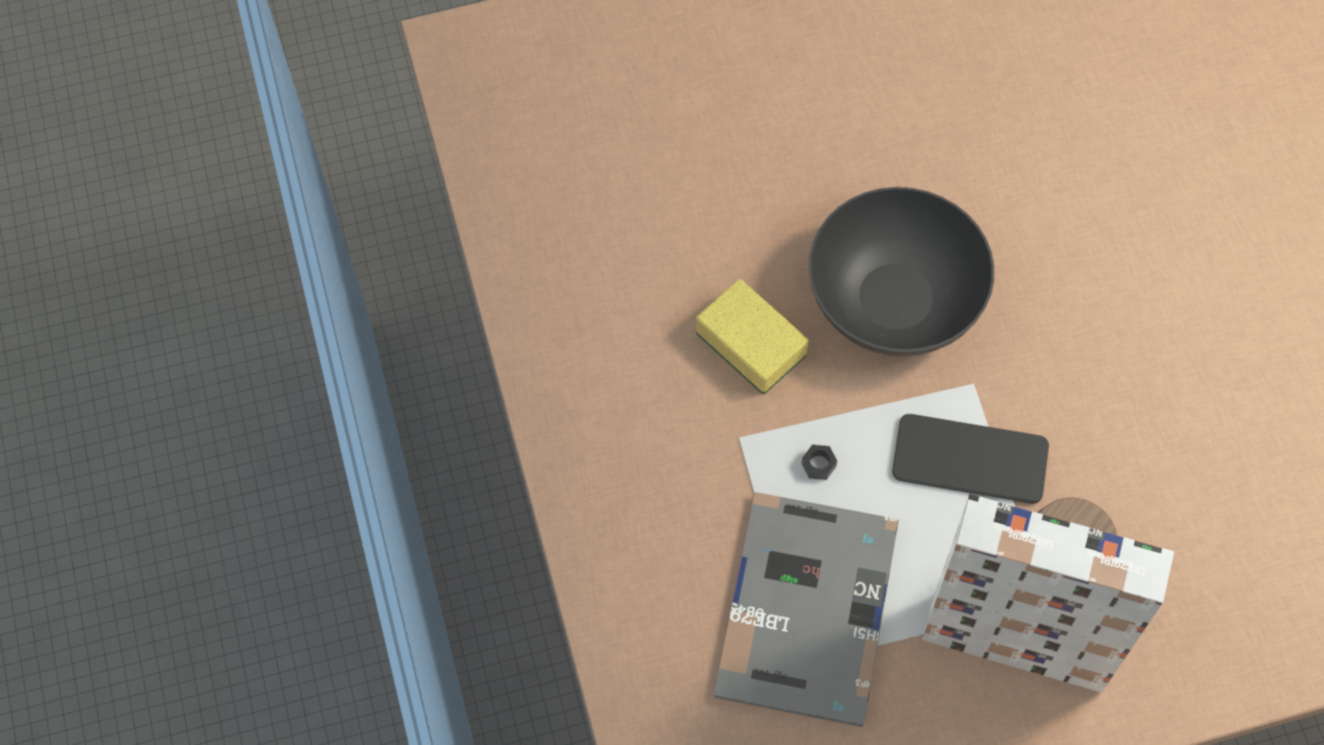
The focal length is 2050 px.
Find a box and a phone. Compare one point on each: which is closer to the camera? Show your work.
Box: at (1045, 594), depth ≈ 184.6 cm
Phone: at (970, 459), depth ≈ 213.8 cm
Depths: 184.6 < 213.8
Answer: box
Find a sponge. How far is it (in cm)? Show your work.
Pixel: (751, 337)
Edges: (714, 302), (789, 370)
Span in pixels = sqrt((789 - 714)^2 + (370 - 302)^2) = 101 px
Actual span ≈ 11.0 cm
Distance = focal length * actual span / span in pixels = 2050 * 11.0 / 101 = 223.3 cm
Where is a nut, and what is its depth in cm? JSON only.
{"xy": [823, 453], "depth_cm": 214.0}
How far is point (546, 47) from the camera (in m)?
2.365
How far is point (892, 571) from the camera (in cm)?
209.7
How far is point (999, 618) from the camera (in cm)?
194.1
